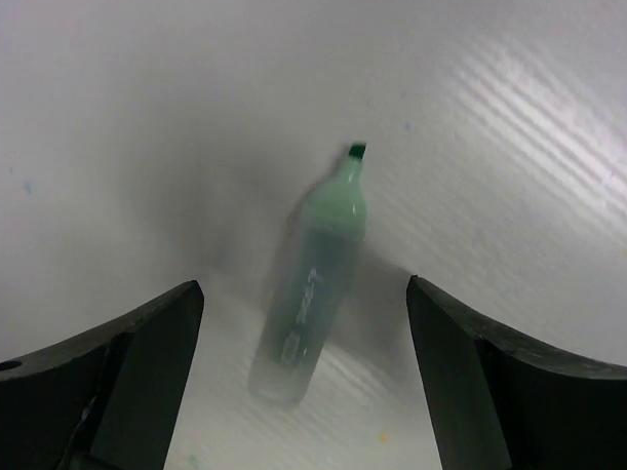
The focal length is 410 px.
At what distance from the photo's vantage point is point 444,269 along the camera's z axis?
5.89 inches

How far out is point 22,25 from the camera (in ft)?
0.48

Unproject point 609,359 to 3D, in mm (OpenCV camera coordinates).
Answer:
(112, 47, 150)

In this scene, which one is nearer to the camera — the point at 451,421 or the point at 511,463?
the point at 511,463

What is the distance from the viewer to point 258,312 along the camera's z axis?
16.2 centimetres

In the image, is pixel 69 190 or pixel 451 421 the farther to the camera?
pixel 69 190

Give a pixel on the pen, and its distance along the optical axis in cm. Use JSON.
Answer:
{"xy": [311, 284], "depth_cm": 15.6}

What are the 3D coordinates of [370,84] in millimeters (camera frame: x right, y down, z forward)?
(20, -51, 138)

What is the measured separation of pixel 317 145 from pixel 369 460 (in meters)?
0.13

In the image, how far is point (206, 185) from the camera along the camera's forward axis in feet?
0.50

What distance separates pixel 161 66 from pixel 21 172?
73mm

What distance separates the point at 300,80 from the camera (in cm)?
14.0

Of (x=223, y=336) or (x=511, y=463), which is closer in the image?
(x=511, y=463)

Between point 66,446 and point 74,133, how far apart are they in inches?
4.82

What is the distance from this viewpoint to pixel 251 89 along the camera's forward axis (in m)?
0.14

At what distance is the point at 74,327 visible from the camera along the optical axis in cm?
17.3

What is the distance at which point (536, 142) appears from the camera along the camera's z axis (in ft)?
0.45

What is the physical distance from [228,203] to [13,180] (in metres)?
0.09
